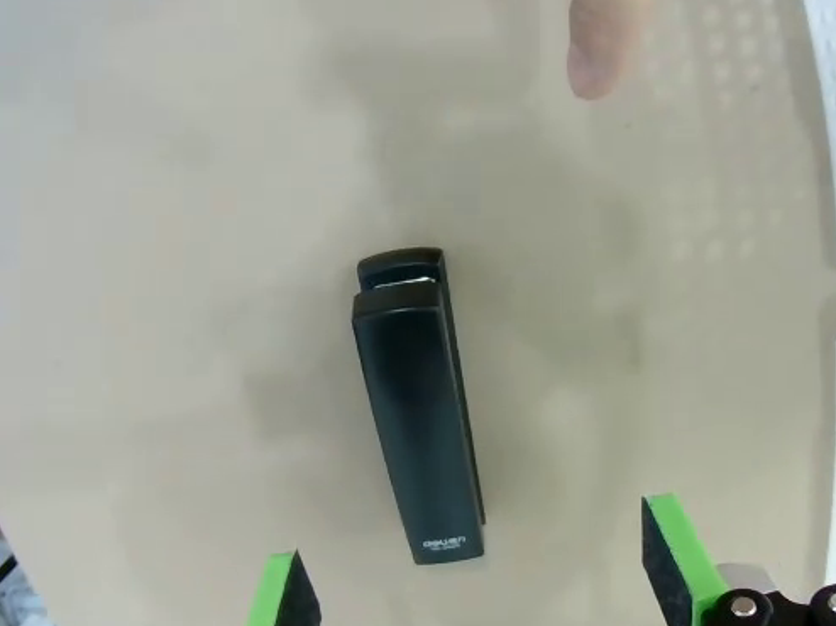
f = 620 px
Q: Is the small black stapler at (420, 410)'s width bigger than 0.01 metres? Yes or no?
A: yes
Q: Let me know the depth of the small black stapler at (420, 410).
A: 19.3 centimetres
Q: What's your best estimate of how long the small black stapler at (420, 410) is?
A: 12.0 centimetres
